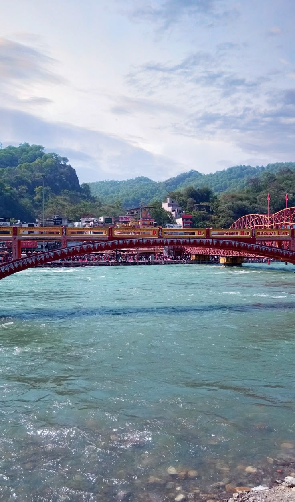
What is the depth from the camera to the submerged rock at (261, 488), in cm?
902.3
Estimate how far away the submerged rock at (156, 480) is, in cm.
963.3
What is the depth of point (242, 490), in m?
9.094
